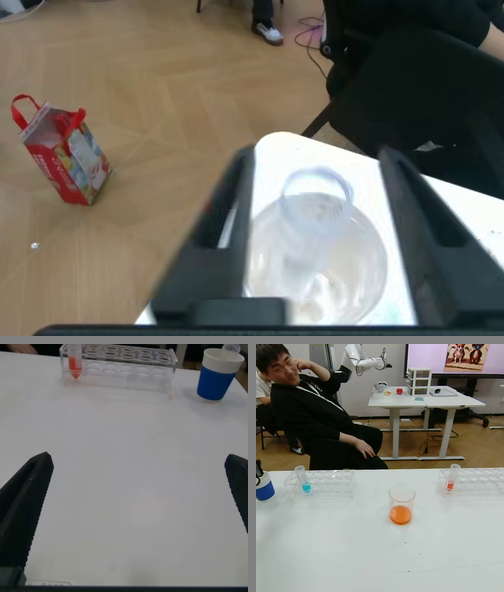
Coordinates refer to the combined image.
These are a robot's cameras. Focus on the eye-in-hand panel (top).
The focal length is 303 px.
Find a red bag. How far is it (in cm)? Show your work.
Position in the image: (63, 153)
Edge pixels: (43, 104), (90, 205)
Apparent span = √((90 - 43)² + (205 - 104)²) = 111 px
Real span ≈ 35.3 cm
Distance = focal length × real span / apparent span = 303 × 35.3 / 111 = 96.4 cm
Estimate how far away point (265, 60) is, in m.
1.718
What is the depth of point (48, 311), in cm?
85.9
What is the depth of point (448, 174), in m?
0.858
